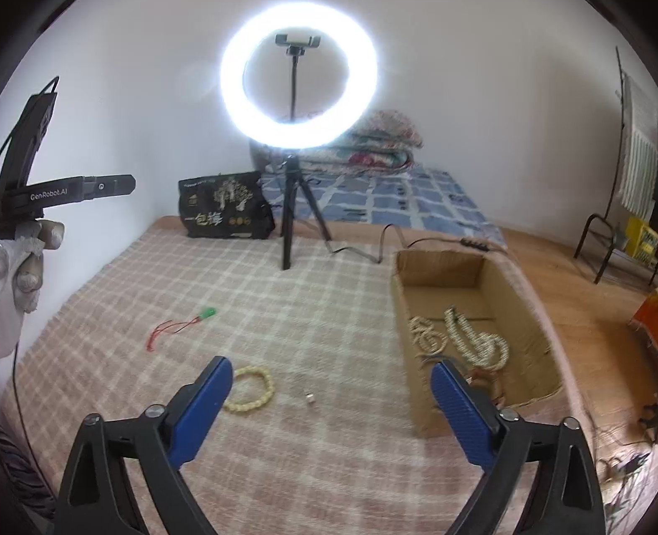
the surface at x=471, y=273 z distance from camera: 0.379 metres
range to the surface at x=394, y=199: 0.843 metres
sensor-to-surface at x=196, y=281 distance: 0.418 metres
